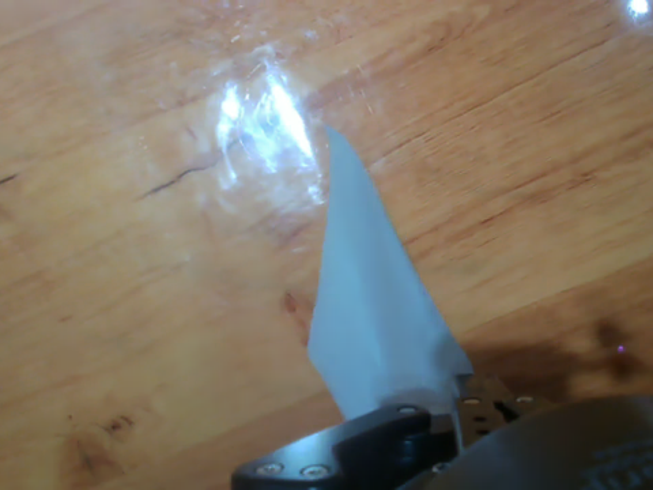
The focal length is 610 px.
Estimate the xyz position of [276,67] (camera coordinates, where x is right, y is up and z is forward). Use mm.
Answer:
(-42, 152, 532)

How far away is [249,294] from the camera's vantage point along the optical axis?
542mm

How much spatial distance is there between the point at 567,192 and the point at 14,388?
509mm

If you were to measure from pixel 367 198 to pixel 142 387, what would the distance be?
0.839ft

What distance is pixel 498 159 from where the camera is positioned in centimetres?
53.0

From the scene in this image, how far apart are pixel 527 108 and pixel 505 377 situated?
9.40 inches

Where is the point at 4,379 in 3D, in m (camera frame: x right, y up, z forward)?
(-0.275, -0.115, 0.550)

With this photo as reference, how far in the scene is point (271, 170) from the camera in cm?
53.7

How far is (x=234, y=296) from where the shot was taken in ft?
1.781

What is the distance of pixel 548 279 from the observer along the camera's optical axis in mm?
534

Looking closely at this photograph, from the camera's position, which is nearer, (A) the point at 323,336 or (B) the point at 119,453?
(A) the point at 323,336

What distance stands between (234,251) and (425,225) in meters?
0.168

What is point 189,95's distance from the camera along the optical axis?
53.6 centimetres

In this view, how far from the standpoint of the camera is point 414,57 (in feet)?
1.733

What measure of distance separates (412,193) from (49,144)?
311 mm

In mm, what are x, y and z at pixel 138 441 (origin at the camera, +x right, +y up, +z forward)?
(-163, -171, 551)

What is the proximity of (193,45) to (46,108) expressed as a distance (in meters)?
0.134

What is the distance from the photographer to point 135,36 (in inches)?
21.05

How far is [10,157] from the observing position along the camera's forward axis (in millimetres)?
542
